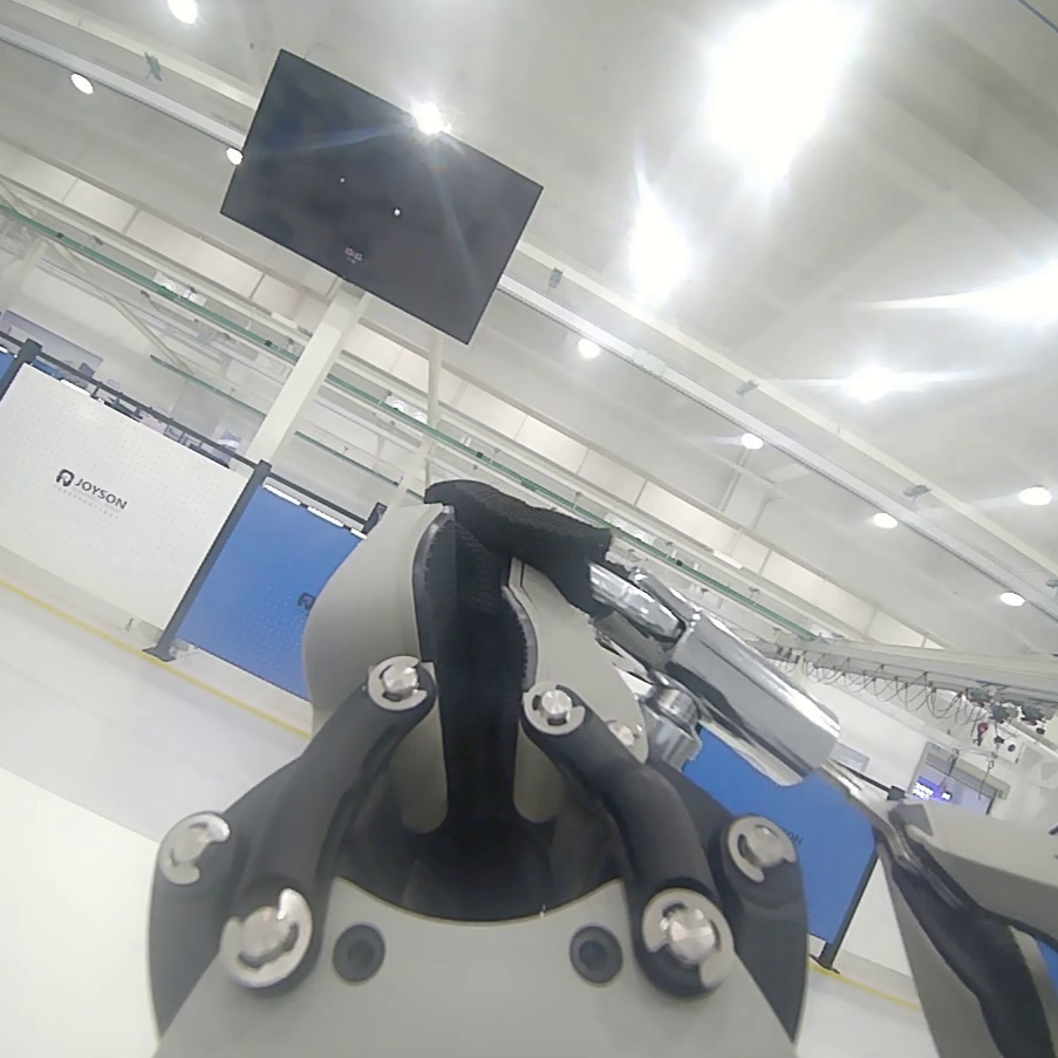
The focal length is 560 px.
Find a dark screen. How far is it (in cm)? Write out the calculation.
Position in the image: (381, 191)
Edge pixels: (249, 130), (507, 266)
Size in the image = √((507 - 249)² + (266 - 130)²) = 292 px
True size ≈ 176.4 cm
Depth = focal length × true size / size in the image = 560 × 176.4 / 292 = 338.3 cm
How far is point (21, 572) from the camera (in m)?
3.059
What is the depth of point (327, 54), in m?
3.815
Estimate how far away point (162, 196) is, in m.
4.979
